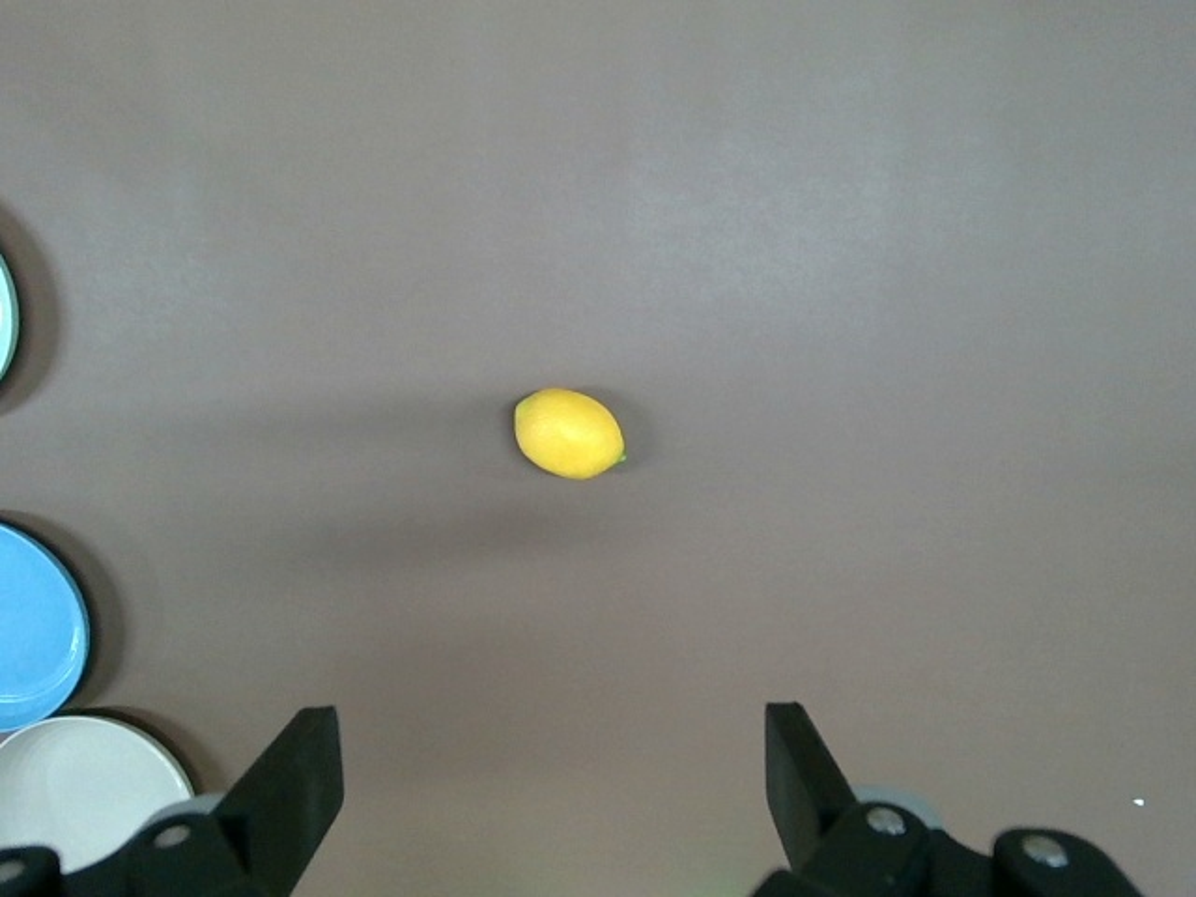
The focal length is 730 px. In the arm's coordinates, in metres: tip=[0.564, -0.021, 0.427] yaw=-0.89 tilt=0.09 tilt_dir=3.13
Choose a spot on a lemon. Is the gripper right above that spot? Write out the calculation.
Lemon: pixel (567, 430)
Where the gripper would land: (611, 439)
Error right in the picture ≈ -0.033 m
Error up in the picture ≈ 0.007 m
Picture right, in the arm's axes = (cos(yaw), sin(yaw)) = (cos(-0.89), sin(-0.89)) = (0.629, -0.777)
Picture up, in the arm's axes = (-sin(yaw), cos(yaw)) = (0.777, 0.629)
Move = error right × picture right + error up × picture up = -0.033 × (0.629, -0.777) + 0.007 × (0.777, 0.629) = (-0.015, 0.030) m
Goal = tip + move = (0.564, -0.021) + (-0.015, 0.030) = (0.549, 0.009) m
Distance to move = √((-0.015)² + 0.030²) = 0.034 m
Lined up (within 0.02 m)? 0.034 ≥ 0.02, so no
